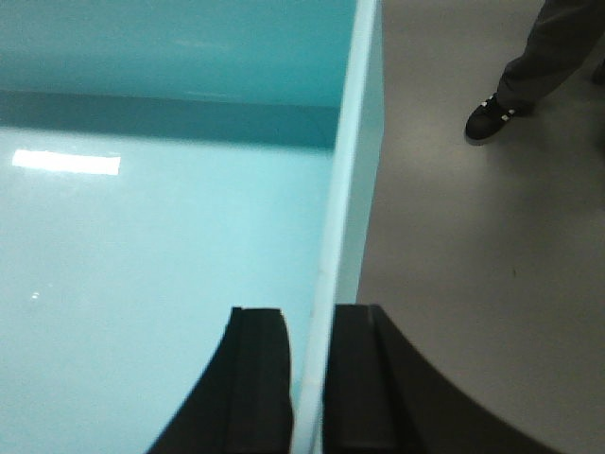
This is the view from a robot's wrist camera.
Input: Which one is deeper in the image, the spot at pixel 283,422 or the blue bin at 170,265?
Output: the blue bin at 170,265
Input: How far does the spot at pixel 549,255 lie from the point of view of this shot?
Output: about 122.3 cm
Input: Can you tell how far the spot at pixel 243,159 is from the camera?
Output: about 21.4 cm
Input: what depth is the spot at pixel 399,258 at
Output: about 126.8 cm
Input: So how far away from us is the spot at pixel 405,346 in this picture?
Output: about 9.4 cm
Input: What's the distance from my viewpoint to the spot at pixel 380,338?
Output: about 9.8 cm
